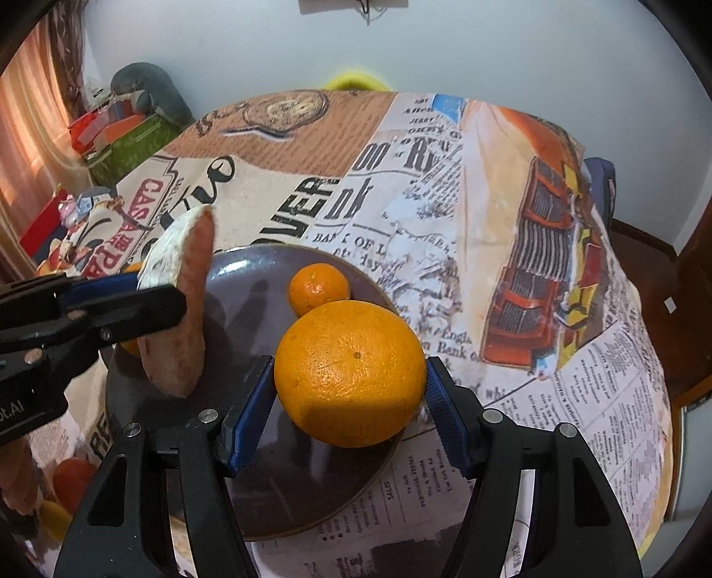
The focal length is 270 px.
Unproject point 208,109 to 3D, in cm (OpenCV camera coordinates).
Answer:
(-71.7, -95.3, 104.1)

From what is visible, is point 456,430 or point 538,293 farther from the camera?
point 538,293

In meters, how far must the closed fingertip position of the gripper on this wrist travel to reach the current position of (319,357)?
0.038

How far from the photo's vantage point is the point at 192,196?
255 millimetres

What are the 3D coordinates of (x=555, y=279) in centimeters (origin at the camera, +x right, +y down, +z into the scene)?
(15.8, -1.1, 16.6)

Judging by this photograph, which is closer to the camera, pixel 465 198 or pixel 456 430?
pixel 456 430

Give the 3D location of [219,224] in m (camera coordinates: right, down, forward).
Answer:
(-0.127, -0.070, 0.246)

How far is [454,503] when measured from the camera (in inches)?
3.84

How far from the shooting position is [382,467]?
4.14 inches

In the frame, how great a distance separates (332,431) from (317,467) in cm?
4.1

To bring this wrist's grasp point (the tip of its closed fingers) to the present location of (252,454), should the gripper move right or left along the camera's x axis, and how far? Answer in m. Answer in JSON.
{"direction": "left", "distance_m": 0.032}

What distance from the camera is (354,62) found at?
796 mm

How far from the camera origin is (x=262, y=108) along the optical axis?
0.343 meters

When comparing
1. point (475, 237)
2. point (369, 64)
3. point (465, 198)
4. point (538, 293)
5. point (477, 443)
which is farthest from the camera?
point (369, 64)

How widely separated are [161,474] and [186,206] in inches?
10.69

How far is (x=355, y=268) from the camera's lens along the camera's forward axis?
0.605ft

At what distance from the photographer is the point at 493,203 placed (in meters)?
0.200

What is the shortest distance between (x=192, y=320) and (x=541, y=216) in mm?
269

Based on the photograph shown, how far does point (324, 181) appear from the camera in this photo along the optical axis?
26.5 centimetres

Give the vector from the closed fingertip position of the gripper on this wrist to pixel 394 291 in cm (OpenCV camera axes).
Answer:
(2.9, -3.9, 4.8)

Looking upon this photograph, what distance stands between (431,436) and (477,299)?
9.2cm

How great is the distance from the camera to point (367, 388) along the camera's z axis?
0.090 m

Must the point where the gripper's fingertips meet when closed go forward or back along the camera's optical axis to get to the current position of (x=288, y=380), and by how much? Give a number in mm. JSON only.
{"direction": "back", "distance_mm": 32}

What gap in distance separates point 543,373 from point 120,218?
18.40 inches

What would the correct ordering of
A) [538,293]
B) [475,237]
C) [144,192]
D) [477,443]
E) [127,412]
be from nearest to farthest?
[477,443] → [127,412] → [538,293] → [475,237] → [144,192]

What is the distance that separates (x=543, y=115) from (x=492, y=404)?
1222 mm

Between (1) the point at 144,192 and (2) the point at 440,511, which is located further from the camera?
(1) the point at 144,192
